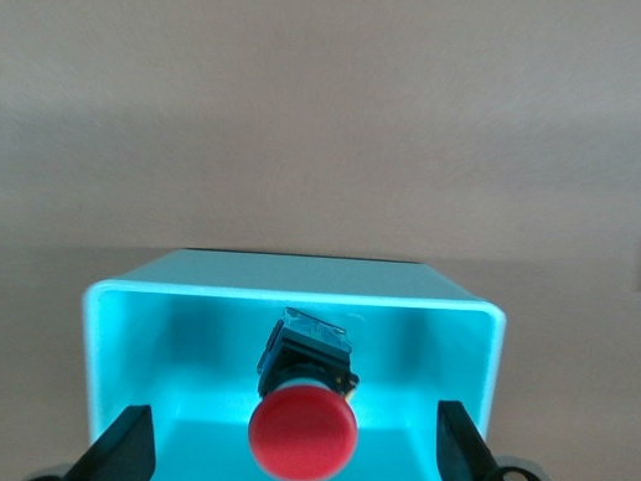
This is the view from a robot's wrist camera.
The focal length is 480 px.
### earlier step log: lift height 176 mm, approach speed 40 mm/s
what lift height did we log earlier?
176 mm

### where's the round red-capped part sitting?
in the light blue bin

### what is distance of the surface at (490, 120) to the camera
[inches]
8.6 in.

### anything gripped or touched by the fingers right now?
nothing gripped, as far as visible

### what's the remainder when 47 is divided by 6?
The remainder is 5, since 6 times 7 is 42.

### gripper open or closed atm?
It's open, with the two fingers well apart.

### What is the Euclidean distance between the surface at (606, 305) and the cyan box at (295, 278), in inches?
6.6 in.

### farther from camera: the cyan box at (295, 278) or the surface at (474, 52)?
The surface at (474, 52).

